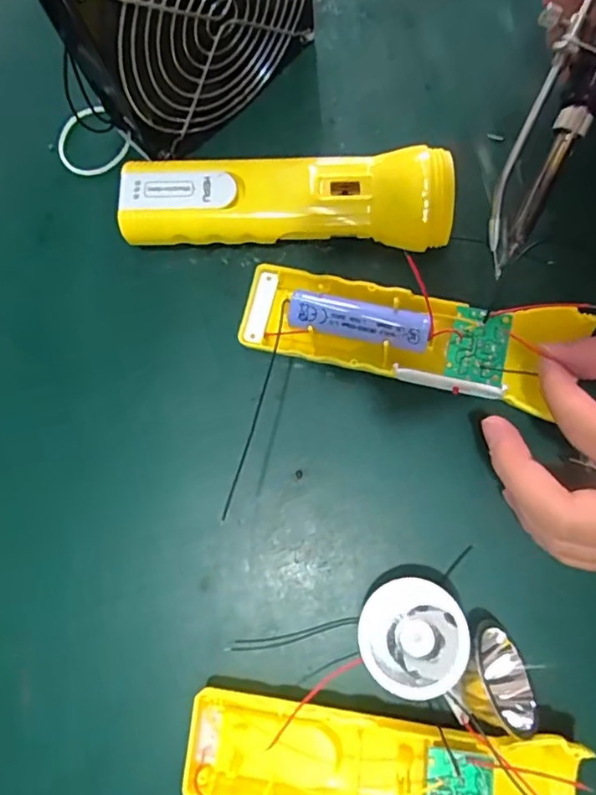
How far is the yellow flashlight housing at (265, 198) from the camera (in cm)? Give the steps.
Opposite edges: (119, 198), (455, 198)
True size ≈ 17.4 cm
Size in the image = 455 - 119 = 336 px
Focal length ≈ 560 px
Depth = focal length × true size / size in the image = 560 × 17.4 / 336 = 29.0 cm
